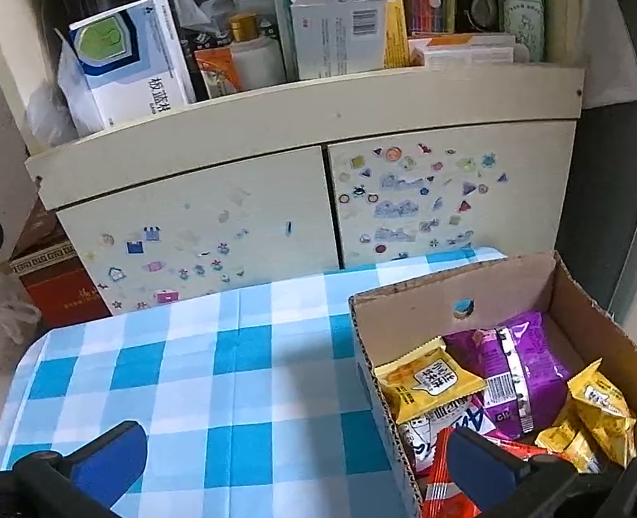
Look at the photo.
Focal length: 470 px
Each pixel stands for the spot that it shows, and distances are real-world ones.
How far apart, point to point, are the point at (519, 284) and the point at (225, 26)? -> about 0.363 m
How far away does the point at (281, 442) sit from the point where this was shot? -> about 0.345 m
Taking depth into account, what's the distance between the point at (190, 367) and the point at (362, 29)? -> about 0.337 m
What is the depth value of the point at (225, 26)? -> about 0.417 m
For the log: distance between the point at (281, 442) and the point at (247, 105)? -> about 0.278 m
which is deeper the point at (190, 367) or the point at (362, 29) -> the point at (190, 367)
